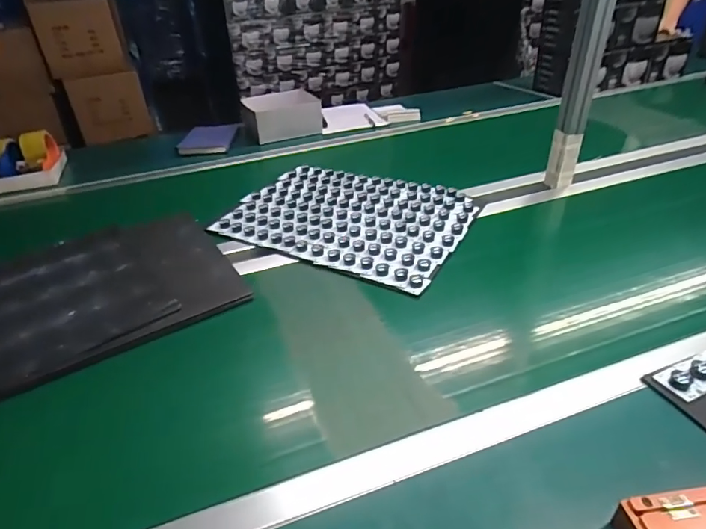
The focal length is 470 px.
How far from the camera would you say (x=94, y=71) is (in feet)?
7.41

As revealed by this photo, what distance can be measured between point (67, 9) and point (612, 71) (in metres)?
2.23

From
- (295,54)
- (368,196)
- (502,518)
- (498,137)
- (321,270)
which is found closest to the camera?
(502,518)

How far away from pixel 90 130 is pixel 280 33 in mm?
1099

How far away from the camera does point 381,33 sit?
2.51 metres

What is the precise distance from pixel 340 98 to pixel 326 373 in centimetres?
230.2

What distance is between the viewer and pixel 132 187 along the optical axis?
1230 millimetres

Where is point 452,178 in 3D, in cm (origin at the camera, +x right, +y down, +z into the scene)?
(29.3, -25.9, 143.2)

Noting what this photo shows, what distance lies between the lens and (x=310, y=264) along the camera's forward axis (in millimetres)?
821

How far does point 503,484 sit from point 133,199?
1126 mm

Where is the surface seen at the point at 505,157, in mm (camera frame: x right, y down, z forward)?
(424, -300, 1345)

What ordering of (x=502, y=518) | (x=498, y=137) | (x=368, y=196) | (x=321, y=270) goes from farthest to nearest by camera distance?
(x=498, y=137)
(x=368, y=196)
(x=321, y=270)
(x=502, y=518)

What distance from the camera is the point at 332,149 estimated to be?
1.44 meters

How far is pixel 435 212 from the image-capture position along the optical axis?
0.94 metres

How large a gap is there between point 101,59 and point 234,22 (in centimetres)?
68.8

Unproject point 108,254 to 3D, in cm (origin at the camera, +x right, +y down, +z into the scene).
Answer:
(-45.2, -1.9, 84.7)

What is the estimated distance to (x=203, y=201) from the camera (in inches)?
50.19

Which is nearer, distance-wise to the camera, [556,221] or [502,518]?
[502,518]

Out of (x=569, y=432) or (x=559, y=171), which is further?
(x=559, y=171)

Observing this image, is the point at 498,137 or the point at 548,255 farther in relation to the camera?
the point at 498,137

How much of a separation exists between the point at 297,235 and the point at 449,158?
2.316 ft

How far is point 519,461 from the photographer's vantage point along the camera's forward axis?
50.1 cm

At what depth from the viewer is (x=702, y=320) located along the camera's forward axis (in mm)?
680
